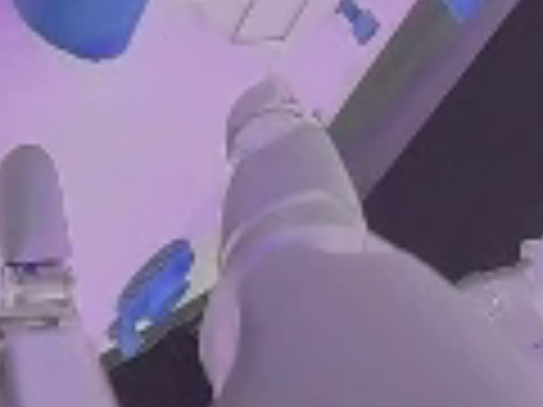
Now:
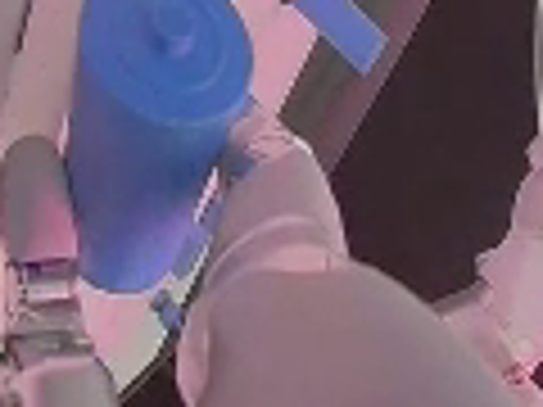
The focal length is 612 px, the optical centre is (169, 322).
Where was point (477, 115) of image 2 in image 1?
[527, 140]
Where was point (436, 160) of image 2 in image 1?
[485, 176]
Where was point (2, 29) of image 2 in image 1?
out of view
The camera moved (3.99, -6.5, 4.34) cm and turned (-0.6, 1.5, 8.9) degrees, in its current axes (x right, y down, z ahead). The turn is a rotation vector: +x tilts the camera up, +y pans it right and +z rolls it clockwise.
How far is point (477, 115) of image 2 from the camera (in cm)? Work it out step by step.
In image 1: (527, 140)
Lens distortion: too large to triangulate
Depth by eye ≈ 67.9 cm
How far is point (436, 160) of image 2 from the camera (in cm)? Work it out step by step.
In image 1: (485, 176)
Lens distortion: too large to triangulate
Depth by eye ≈ 72.9 cm
